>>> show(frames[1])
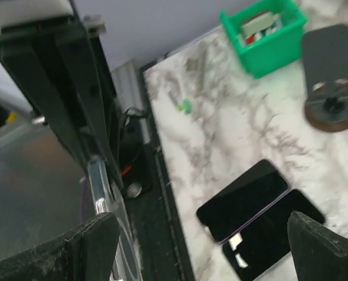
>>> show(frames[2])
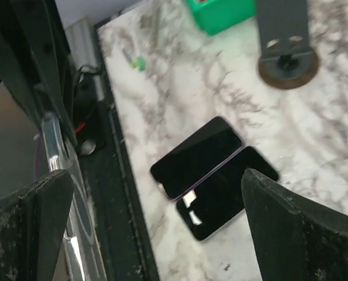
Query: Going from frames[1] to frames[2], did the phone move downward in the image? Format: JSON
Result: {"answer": "no"}
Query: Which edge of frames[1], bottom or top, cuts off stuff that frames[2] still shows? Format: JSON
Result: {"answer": "bottom"}
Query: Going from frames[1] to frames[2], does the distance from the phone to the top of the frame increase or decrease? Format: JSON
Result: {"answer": "decrease"}
